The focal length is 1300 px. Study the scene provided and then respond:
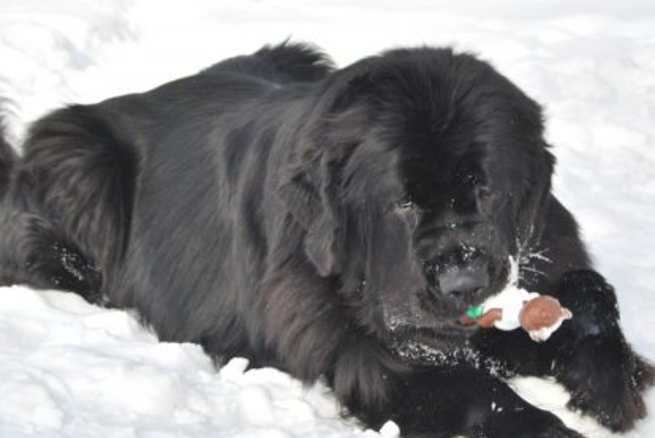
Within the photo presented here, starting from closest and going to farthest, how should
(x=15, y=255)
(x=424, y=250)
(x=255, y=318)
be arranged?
(x=424, y=250), (x=255, y=318), (x=15, y=255)

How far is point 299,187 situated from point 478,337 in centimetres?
66

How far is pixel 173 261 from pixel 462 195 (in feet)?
4.58

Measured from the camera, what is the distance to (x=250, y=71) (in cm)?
491

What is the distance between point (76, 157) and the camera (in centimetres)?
448

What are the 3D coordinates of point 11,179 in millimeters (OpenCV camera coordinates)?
(-1124, -142, 4692)

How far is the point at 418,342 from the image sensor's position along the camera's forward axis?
3334 millimetres

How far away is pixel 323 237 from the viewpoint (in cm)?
333

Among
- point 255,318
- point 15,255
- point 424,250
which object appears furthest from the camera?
point 15,255

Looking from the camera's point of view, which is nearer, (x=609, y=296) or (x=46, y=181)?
(x=609, y=296)

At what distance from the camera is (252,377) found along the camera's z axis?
3.49 metres

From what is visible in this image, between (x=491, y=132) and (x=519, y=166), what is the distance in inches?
5.9

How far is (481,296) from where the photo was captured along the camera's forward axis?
3.12 meters

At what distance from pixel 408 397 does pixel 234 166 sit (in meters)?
1.11

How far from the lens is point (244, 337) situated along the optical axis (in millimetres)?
3763

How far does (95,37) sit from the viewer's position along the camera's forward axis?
9.59 m

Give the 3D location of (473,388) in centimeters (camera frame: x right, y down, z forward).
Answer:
(36, 42, 319)

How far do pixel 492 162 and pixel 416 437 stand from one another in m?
0.70

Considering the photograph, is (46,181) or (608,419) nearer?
(608,419)

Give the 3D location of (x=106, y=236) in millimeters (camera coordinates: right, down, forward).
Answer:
(-753, 59, 4482)

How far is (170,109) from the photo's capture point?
180 inches

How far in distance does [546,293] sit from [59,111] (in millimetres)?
1990

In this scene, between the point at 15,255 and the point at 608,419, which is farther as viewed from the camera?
the point at 15,255
